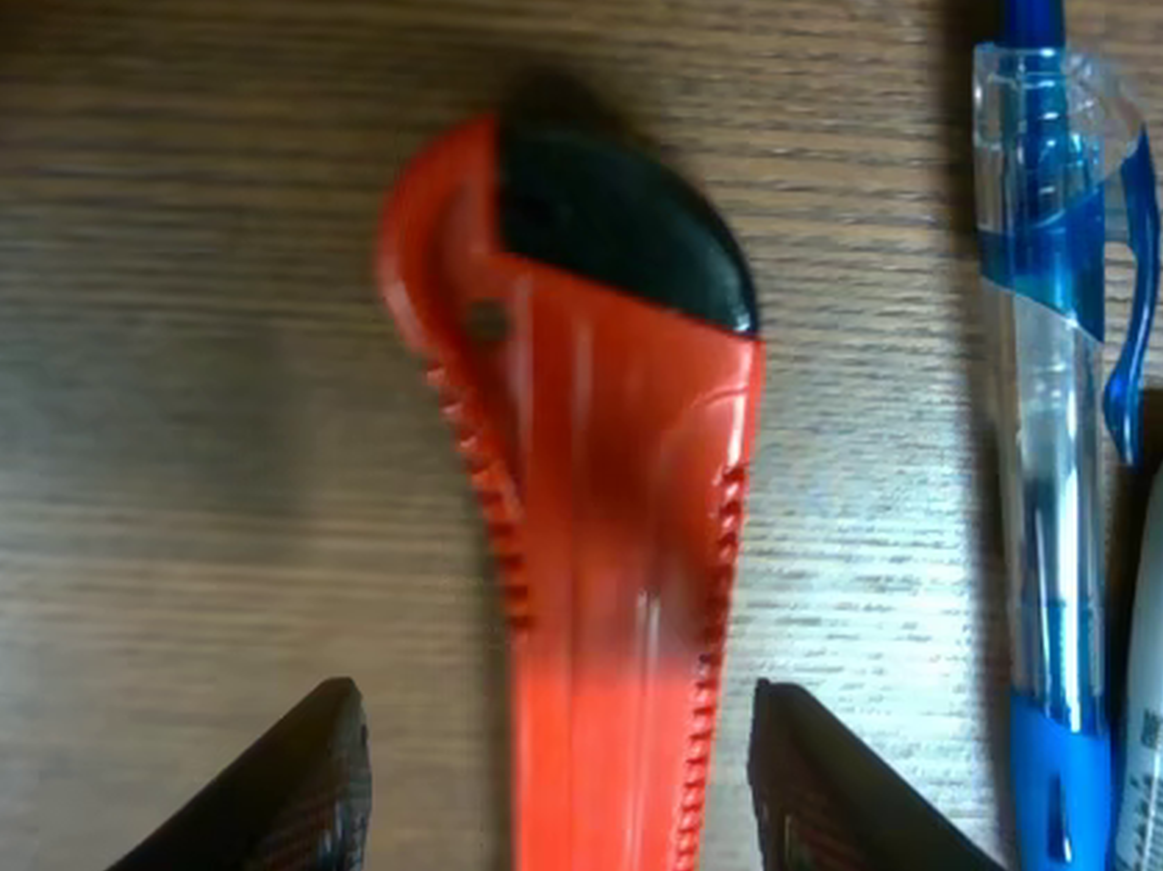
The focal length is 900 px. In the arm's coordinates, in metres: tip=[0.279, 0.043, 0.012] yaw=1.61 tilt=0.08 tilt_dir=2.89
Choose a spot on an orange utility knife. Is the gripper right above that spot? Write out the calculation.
Orange utility knife: pixel (562, 273)
Where the gripper would land: (560, 665)
Error right in the picture: about 0.000 m
Error up in the picture: about 0.046 m
Picture right, in the arm's axes = (cos(yaw), sin(yaw)) = (cos(1.61), sin(1.61)) = (-0.039, 0.999)
Picture up, in the arm's axes = (-sin(yaw), cos(yaw)) = (-0.999, -0.039)
Move = error right * picture right + error up * picture up = 0.000 * (-0.039, 0.999) + 0.046 * (-0.999, -0.039) = (-0.046, -0.002) m
New position = tip + move = (0.279, 0.043) + (-0.046, -0.002) = (0.233, 0.041) m
Distance to move = sqrt((-0.046)^2 + (-0.002)^2) = 0.046 m
Lined up (within 0.02 m)? 0.046 >= 0.02, so no
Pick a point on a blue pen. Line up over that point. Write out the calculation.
Blue pen: pixel (1061, 156)
Where the gripper would land: (560, 665)
Error right in the picture: about 0.049 m
Error up in the picture: about 0.057 m
Picture right, in the arm's axes = (cos(yaw), sin(yaw)) = (cos(1.61), sin(1.61)) = (-0.039, 0.999)
Picture up, in the arm's axes = (-sin(yaw), cos(yaw)) = (-0.999, -0.039)
Move = error right * picture right + error up * picture up = 0.049 * (-0.039, 0.999) + 0.057 * (-0.999, -0.039) = (-0.059, 0.047) m
New position = tip + move = (0.279, 0.043) + (-0.059, 0.047) = (0.220, 0.090) m
Distance to move = sqrt((-0.059)^2 + 0.047^2) = 0.075 m
Already lined up (within 0.02 m)? 0.075 >= 0.02, so no
